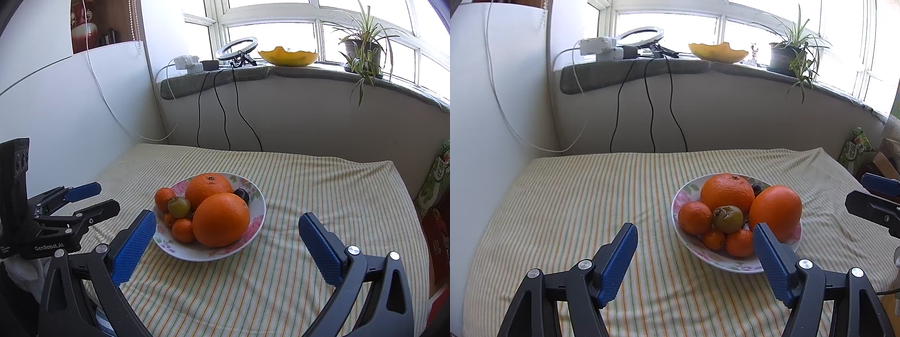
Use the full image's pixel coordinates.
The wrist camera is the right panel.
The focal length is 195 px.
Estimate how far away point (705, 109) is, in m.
0.536
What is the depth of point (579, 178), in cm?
31.5
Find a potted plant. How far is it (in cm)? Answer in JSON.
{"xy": [790, 50], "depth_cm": 45.0}
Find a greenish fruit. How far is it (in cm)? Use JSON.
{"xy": [727, 218], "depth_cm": 20.1}
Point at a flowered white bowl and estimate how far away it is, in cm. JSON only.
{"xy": [732, 263], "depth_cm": 18.9}
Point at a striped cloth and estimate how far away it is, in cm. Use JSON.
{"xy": [589, 191], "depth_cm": 29.3}
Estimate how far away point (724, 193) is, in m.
0.235
